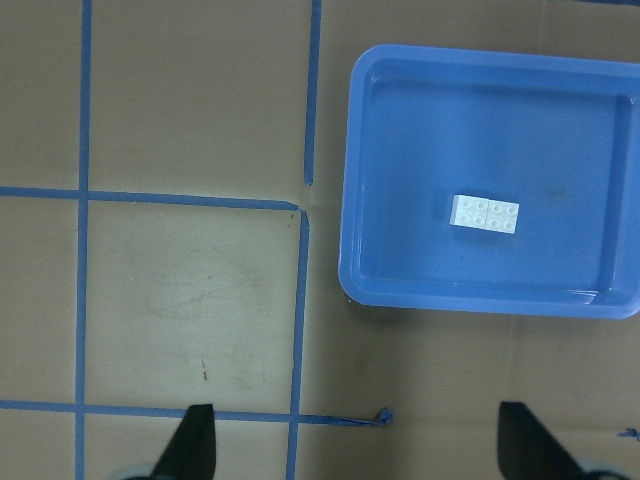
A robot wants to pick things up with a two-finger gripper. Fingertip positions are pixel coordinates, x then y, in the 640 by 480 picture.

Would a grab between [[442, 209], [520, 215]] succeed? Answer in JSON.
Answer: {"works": true}

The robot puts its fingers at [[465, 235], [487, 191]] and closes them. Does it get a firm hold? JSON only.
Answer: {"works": true}

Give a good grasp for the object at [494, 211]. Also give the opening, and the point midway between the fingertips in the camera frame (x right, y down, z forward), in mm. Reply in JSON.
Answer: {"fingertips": [[476, 237], [485, 189]], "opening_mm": 53, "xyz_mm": [171, -30, 501]}

